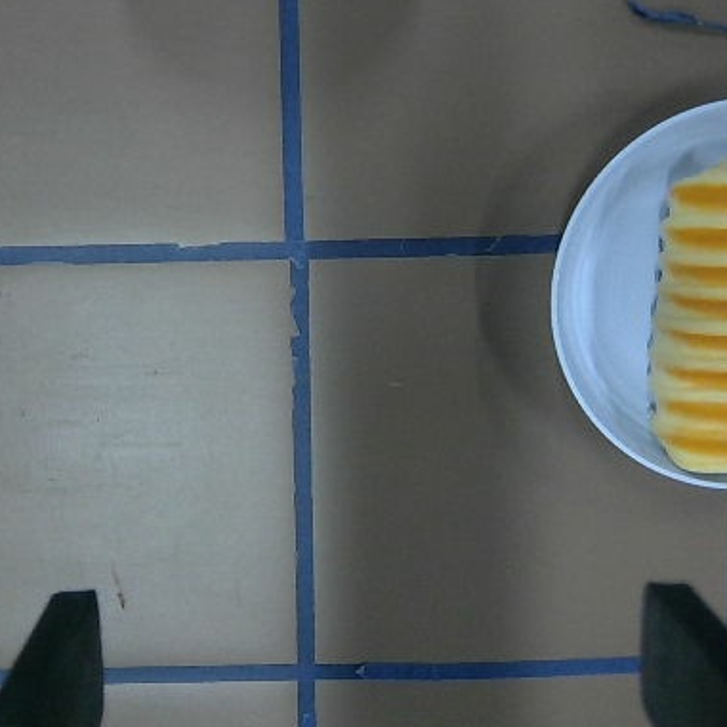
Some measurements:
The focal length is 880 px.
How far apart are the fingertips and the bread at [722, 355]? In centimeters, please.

33.1

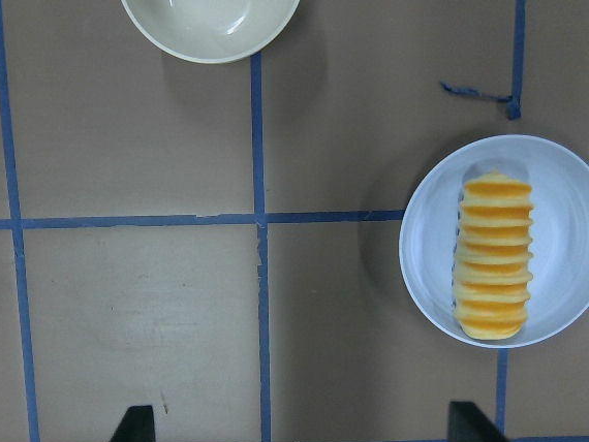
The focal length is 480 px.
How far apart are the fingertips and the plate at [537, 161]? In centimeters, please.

40.0

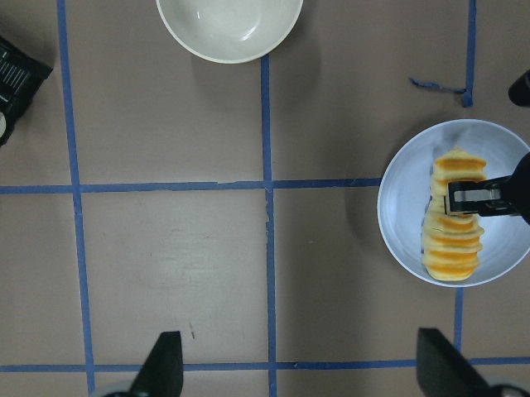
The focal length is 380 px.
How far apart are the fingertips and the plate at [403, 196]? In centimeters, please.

35.3

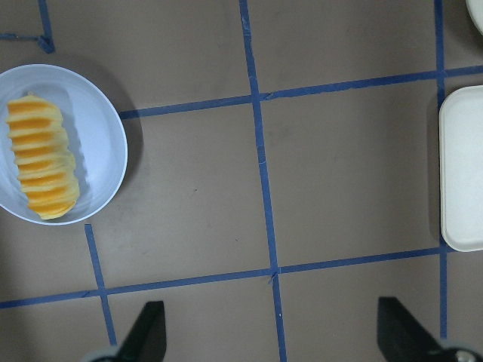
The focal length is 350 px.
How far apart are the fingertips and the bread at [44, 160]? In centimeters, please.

36.7

